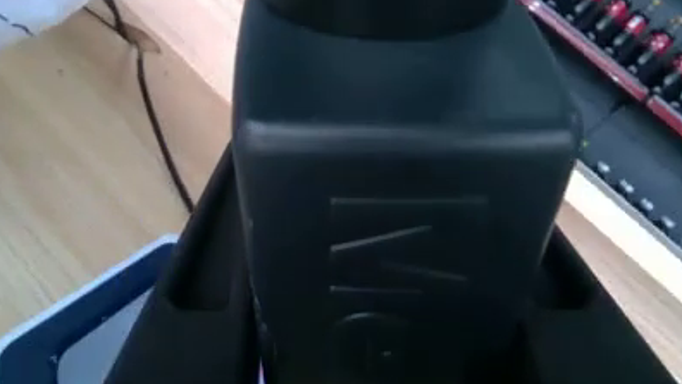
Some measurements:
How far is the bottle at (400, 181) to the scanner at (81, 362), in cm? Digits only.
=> 14.5
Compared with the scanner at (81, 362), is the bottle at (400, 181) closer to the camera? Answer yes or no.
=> yes
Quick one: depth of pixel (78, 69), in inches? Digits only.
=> 16.0
